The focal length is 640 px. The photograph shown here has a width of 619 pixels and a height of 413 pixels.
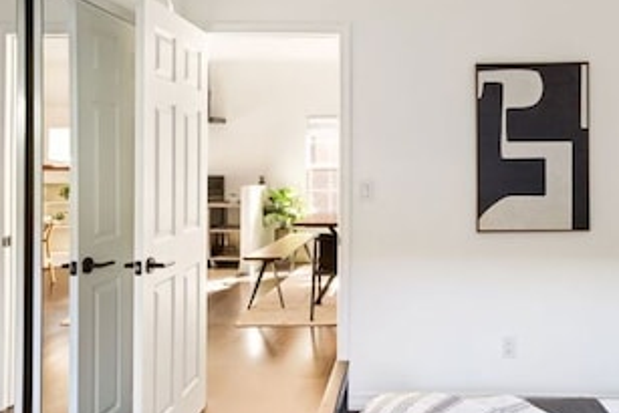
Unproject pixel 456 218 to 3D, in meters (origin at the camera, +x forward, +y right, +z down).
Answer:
(3.24, 0.77, 0.06)

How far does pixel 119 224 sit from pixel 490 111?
182 cm

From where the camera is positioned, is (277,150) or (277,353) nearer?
(277,353)

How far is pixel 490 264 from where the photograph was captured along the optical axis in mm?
3241

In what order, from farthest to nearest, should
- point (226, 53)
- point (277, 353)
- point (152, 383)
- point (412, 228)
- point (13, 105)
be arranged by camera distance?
point (226, 53) → point (277, 353) → point (412, 228) → point (152, 383) → point (13, 105)

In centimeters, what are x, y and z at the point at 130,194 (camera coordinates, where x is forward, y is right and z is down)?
(298, -77, -6)

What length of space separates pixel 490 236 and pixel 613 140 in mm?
812

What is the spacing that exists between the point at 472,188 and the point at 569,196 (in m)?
0.50

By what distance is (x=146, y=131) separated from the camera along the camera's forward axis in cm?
256

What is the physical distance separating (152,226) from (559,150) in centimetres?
197

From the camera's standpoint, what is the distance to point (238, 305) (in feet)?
19.6

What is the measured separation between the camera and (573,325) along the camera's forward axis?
3.20 meters

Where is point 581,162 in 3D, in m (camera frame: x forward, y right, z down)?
(3.09, 1.40, -0.23)

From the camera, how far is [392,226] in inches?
130

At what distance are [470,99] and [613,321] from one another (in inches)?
54.0

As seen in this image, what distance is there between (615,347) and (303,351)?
6.89 ft

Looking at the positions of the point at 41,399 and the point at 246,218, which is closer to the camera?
the point at 41,399

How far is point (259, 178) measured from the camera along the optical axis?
812 centimetres

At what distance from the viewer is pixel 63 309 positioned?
2.59m

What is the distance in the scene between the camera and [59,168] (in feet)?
8.36

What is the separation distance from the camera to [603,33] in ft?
10.0

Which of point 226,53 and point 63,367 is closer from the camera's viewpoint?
point 63,367

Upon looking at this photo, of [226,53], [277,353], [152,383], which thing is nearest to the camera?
[152,383]
